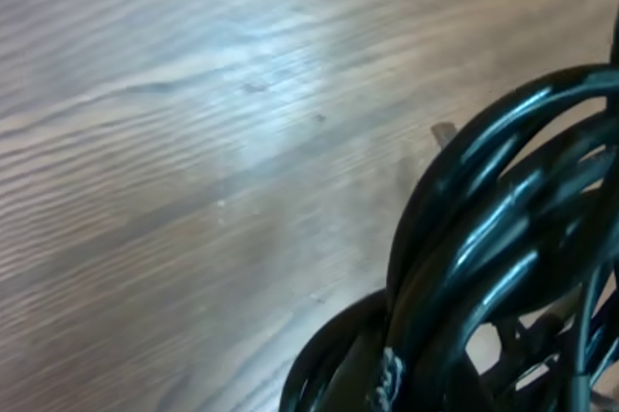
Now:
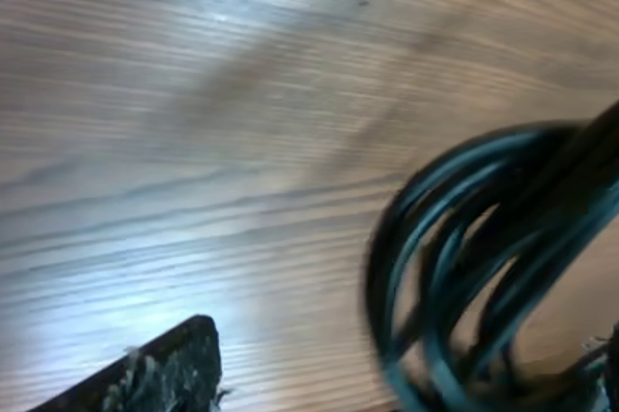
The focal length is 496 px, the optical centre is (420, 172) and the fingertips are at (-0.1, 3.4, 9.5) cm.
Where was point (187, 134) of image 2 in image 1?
[249, 305]
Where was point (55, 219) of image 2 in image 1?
out of view
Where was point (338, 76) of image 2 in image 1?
[335, 187]
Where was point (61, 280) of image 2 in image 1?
out of view
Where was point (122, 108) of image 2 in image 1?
[191, 315]
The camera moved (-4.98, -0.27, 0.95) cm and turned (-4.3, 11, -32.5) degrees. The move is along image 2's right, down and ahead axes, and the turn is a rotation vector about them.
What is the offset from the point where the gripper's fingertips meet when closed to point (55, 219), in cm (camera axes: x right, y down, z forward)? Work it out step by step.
In image 1: out of view, so can't triangulate
Depth ≈ 24.6 cm
Right of the camera ≈ -18.3 cm
Down from the camera ≈ 2.4 cm
From the fingertips = (right, down, depth) - fingertips = (-18.3, 2.4, 24.6) - (-0.1, 3.4, 9.5) = (-18.2, -1.0, 15.1) cm
Would the fingertips close on that exact spot? no
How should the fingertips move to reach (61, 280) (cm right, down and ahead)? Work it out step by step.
In image 1: out of view, so can't triangulate
Depth ≈ 25.7 cm
Right of the camera ≈ -18.8 cm
Down from the camera ≈ 5.7 cm
From the fingertips = (right, down, depth) - fingertips = (-18.8, 5.7, 25.7) - (-0.1, 3.4, 9.5) = (-18.7, 2.3, 16.2) cm
Would the fingertips close on that exact spot? no
